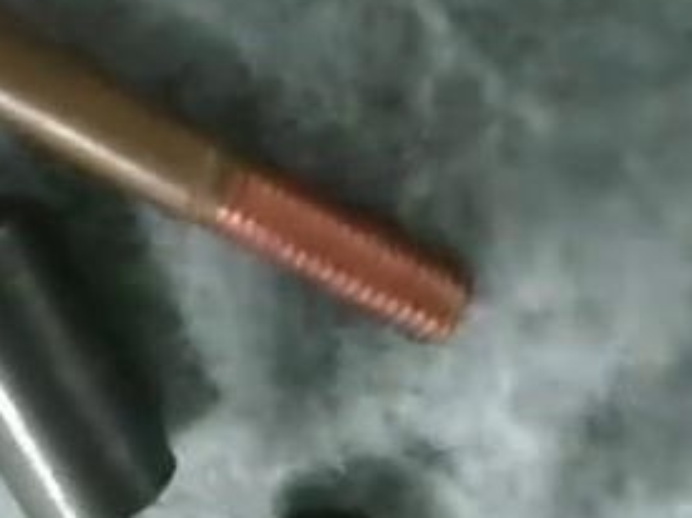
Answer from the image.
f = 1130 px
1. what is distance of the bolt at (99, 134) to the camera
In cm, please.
Approximately 11.0 cm.
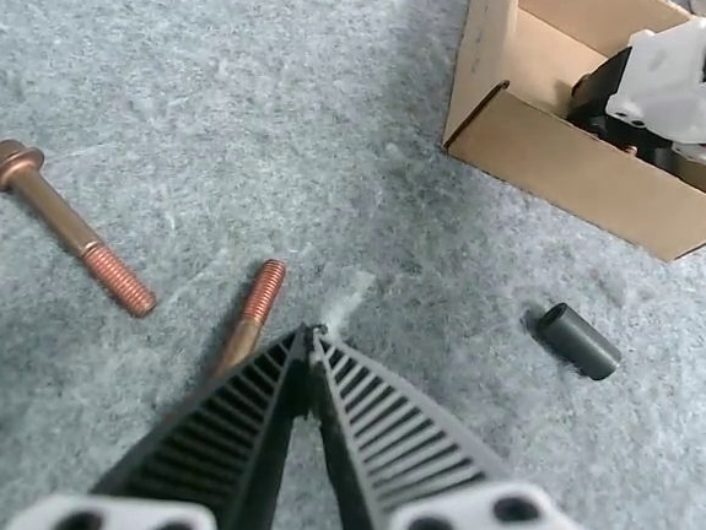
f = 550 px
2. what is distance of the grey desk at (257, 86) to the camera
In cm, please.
Approximately 25.4 cm.
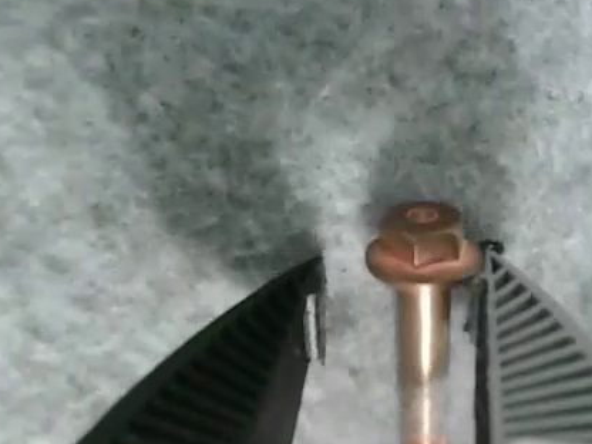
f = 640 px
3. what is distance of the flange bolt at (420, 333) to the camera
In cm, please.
Approximately 11.4 cm.
